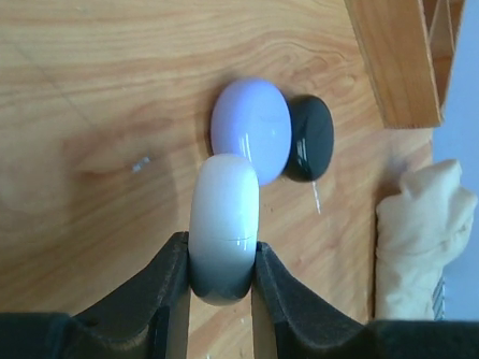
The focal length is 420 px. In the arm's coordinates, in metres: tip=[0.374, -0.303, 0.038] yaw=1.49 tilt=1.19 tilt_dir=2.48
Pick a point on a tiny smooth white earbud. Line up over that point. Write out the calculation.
Tiny smooth white earbud: at (223, 217)
Going straight down, the gripper lands at: (163, 241)
Error right in the picture ≈ -0.026 m, after correcting for the viewing angle (in raw pixels, the point is right of the landing spot)
Error up in the picture ≈ 0.012 m
Picture right, in the arm's axes = (cos(yaw), sin(yaw)) = (cos(1.49), sin(1.49)) = (0.081, 0.997)
Picture up, in the arm's axes = (-sin(yaw), cos(yaw)) = (-0.997, 0.081)
Move = error right * picture right + error up * picture up = -0.026 * (0.081, 0.997) + 0.012 * (-0.997, 0.081) = (-0.014, -0.025) m
Target = tip + move = (0.374, -0.303) + (-0.014, -0.025) = (0.360, -0.328) m
Length of the move = sqrt((-0.014)^2 + (-0.025)^2) = 0.029 m
Lined up before the move (within 0.02 m)? 0.029 >= 0.02, so no
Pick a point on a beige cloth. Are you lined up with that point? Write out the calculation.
Beige cloth: at (424, 223)
Going straight down, the gripper lands at: (163, 241)
Error right in the picture ≈ 0.278 m
Error up in the picture ≈ 0.000 m
Picture right, in the arm's axes = (cos(yaw), sin(yaw)) = (cos(1.49), sin(1.49)) = (0.081, 0.997)
Picture up, in the arm's axes = (-sin(yaw), cos(yaw)) = (-0.997, 0.081)
Move = error right * picture right + error up * picture up = 0.278 * (0.081, 0.997) + 0.000 * (-0.997, 0.081) = (0.023, 0.277) m
Target = tip + move = (0.374, -0.303) + (0.023, 0.277) = (0.397, -0.026) m
Length of the move = sqrt(0.023^2 + 0.277^2) = 0.278 m
Lined up (within 0.02 m)? 0.278 >= 0.02, so no
